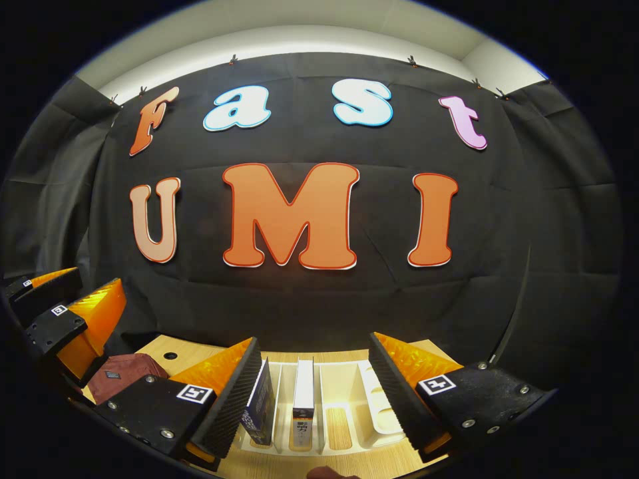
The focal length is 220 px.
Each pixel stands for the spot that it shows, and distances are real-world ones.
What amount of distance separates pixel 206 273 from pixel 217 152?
398 millimetres

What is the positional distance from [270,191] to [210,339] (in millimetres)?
616

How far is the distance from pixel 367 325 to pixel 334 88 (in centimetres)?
86.0

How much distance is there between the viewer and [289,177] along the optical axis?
20.18 inches

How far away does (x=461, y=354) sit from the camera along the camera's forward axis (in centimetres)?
69.2

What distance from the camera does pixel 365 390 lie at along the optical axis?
298mm

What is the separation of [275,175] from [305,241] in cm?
20.3

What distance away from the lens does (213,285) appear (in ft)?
1.87

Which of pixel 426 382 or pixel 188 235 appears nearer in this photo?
pixel 426 382

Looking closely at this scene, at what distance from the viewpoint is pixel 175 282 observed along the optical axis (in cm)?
57.2

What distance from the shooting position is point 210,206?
1.709ft

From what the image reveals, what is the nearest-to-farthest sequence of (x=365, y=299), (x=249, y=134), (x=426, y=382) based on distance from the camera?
1. (x=426, y=382)
2. (x=249, y=134)
3. (x=365, y=299)

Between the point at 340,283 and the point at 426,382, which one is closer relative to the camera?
the point at 426,382

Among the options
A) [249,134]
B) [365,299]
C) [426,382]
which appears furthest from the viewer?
[365,299]

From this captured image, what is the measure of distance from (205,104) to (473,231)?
1.00 meters

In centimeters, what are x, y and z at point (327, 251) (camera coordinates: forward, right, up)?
(53.9, 2.1, -3.3)

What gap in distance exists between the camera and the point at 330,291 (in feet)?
1.90

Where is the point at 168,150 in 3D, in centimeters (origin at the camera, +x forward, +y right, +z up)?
(50.8, -47.2, 32.9)

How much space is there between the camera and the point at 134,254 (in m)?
0.56

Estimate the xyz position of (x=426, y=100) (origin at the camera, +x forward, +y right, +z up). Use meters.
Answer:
(0.526, 0.383, 0.547)

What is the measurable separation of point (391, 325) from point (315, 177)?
579mm

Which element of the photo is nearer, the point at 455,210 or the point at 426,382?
the point at 426,382

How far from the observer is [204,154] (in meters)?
0.51
